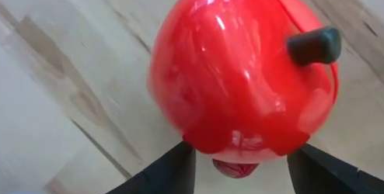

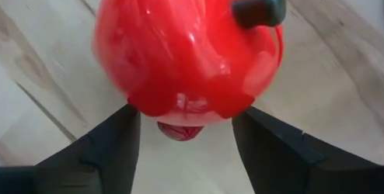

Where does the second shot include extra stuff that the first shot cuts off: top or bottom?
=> Bottom
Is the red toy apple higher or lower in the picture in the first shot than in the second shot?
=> Lower
